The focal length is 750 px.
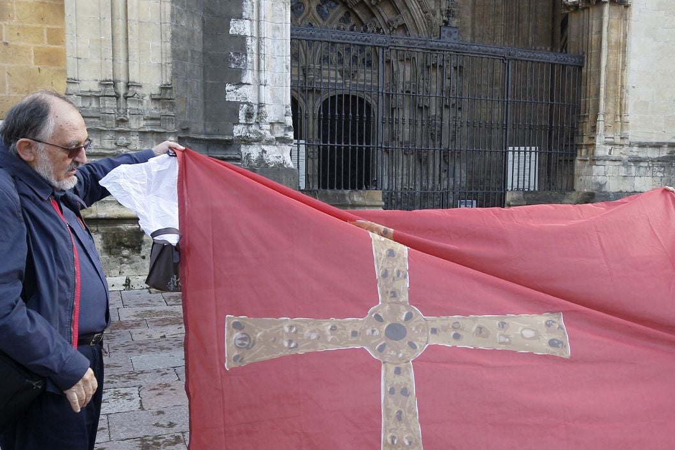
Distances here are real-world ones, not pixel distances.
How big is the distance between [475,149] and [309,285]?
10831mm

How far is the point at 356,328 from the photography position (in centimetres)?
247

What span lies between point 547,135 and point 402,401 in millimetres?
12854

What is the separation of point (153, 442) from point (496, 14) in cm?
1588

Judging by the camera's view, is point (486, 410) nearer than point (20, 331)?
No

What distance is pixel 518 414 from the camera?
2375 millimetres

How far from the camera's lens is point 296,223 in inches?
102

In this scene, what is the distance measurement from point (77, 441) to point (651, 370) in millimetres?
1850

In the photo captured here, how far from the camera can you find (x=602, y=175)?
13.2 metres

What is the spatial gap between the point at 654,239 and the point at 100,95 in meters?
7.20

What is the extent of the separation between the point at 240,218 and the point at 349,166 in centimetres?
1136

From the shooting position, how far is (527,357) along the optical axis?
2486 millimetres

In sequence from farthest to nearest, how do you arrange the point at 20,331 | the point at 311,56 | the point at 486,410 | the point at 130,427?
the point at 311,56, the point at 130,427, the point at 486,410, the point at 20,331

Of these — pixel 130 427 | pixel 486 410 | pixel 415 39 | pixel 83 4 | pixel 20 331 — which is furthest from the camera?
pixel 415 39

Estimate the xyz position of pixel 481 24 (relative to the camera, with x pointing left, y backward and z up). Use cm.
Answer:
(-349, -1800, 483)

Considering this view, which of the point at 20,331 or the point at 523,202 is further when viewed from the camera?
the point at 523,202

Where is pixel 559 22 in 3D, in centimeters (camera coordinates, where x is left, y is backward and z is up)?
(-524, -1740, 477)

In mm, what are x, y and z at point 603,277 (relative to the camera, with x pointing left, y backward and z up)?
(-981, -2670, -192)

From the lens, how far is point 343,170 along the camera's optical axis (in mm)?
14771

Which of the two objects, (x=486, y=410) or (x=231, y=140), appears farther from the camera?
(x=231, y=140)

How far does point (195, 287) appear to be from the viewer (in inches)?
97.3

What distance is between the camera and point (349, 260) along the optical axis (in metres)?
2.56

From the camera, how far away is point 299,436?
2.32 metres
